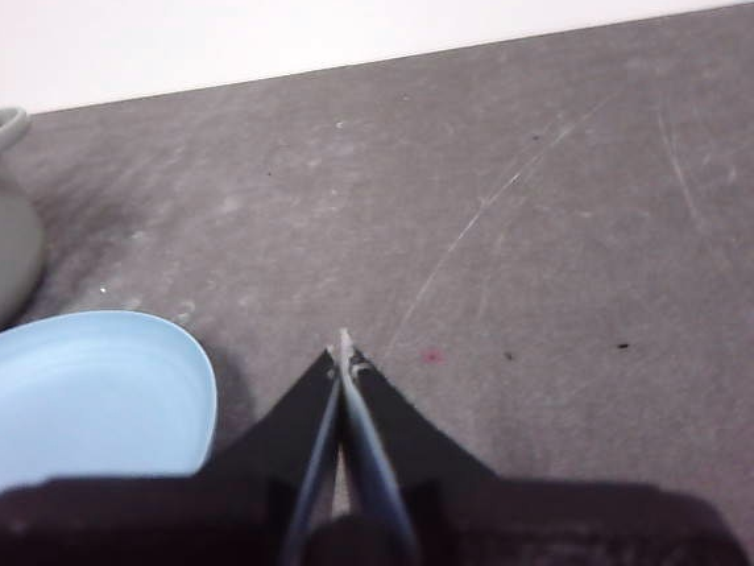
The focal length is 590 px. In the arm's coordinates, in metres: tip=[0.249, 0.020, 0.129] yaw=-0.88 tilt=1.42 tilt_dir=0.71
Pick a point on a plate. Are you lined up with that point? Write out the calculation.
Plate: at (42, 408)
Going straight down, the gripper lands: below the picture
Offset right in the picture ≈ -0.173 m
Offset up in the picture ≈ 0.125 m
Picture right, in the arm's axes = (cos(yaw), sin(yaw)) = (cos(-0.88), sin(-0.88)) = (0.637, -0.771)
Picture up, in the arm's axes = (-sin(yaw), cos(yaw)) = (0.771, 0.637)
Move = offset right · picture right + offset up · picture up = -0.173 · (0.637, -0.771) + 0.125 · (0.771, 0.637) = (-0.014, 0.213) m
Goal = tip + move = (0.249, 0.020) + (-0.014, 0.213) = (0.235, 0.233) m
Length of the move = √((-0.014)² + 0.213²) = 0.213 m
Lined up (within 0.02 m)? 0.213 ≥ 0.02, so no
